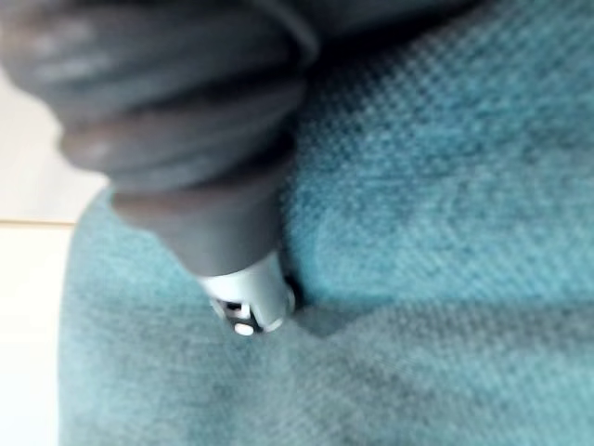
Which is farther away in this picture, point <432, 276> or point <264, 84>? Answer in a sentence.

Comparing how far point <432, 276> and point <264, 84> are from the camera, the farther is point <432, 276>.

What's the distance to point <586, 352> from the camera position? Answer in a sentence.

Measured from the camera, point <586, 352> is 7.5 cm away.

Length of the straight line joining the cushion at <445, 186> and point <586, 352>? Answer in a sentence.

The distance from the cushion at <445, 186> to point <586, 352> is 6.0 cm.

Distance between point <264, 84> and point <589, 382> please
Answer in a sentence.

From point <264, 84> to point <589, 382> it is 11.5 cm.

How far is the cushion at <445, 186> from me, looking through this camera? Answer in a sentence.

Relative to the camera, the cushion at <445, 186> sits at a depth of 9.2 cm.

